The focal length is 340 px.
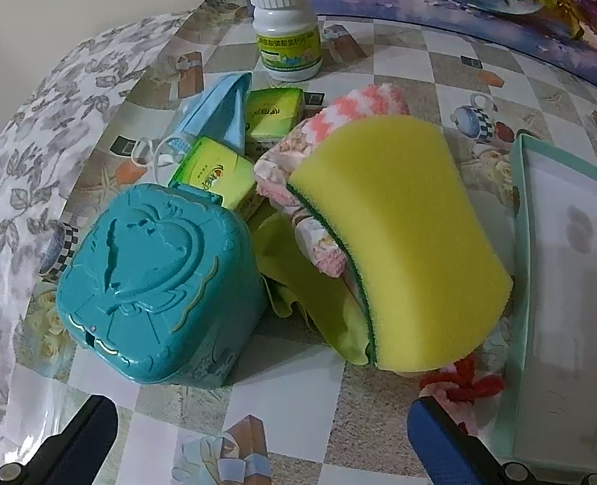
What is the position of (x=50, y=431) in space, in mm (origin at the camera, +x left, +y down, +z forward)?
(181, 132, 173)

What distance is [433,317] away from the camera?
113 mm

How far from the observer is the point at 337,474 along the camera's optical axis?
156 millimetres

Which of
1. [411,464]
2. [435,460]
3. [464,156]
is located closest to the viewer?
[435,460]

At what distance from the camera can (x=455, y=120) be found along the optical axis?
0.911 ft

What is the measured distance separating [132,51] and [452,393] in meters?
0.561

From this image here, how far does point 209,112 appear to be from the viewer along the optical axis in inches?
9.40

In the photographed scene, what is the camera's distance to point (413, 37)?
1.160 feet

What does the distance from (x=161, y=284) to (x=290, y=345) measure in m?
0.098

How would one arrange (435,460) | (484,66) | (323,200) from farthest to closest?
1. (484,66)
2. (323,200)
3. (435,460)

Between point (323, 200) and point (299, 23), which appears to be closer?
point (323, 200)

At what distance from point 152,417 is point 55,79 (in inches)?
23.03

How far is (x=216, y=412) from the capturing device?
0.180 m

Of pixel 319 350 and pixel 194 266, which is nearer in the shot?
pixel 194 266

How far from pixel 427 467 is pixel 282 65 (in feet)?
1.059

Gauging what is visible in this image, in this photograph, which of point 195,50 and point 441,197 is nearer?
point 441,197

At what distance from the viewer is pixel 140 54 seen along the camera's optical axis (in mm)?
406

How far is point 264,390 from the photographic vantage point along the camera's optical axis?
18.5cm

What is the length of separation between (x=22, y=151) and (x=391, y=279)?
48.7cm

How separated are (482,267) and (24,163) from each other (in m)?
0.480

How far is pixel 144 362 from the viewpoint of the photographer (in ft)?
0.369

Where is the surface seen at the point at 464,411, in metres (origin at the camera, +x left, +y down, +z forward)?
(-0.089, 0.082, 0.147)

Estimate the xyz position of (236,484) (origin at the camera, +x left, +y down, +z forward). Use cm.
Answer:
(3.2, 13.5, 15.6)
